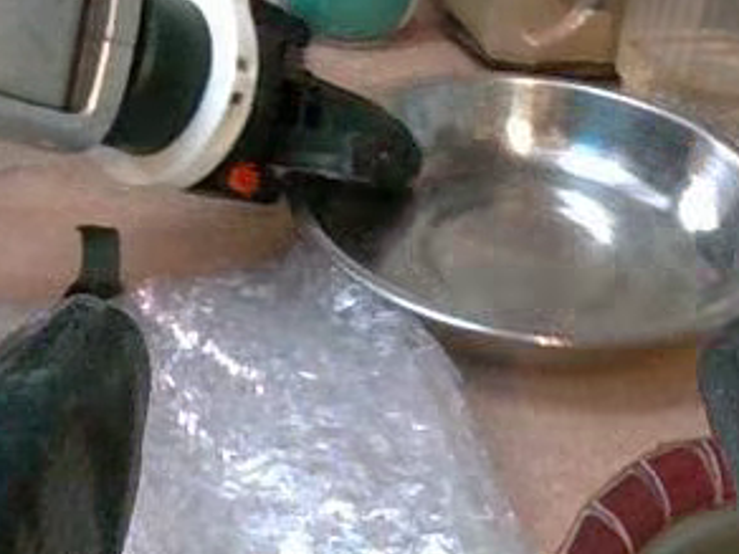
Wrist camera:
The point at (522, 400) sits 295 millimeters from the camera.
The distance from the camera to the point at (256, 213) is 370 millimeters.
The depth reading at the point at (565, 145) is 410 millimeters.
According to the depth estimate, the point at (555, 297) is 338 millimeters from the camera.
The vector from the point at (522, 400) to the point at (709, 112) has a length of 197 millimeters.
